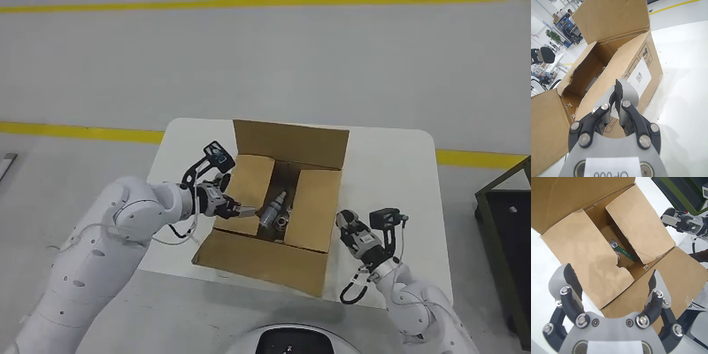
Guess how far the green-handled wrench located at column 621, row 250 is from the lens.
Depth: 375mm.
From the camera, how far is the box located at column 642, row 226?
Its depth is about 254mm.
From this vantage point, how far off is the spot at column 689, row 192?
813mm.
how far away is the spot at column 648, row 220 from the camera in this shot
It's 254mm away.
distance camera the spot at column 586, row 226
I'd say 192mm.
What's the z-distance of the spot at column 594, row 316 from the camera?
About 59mm.
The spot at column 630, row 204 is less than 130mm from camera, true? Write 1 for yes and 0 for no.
0
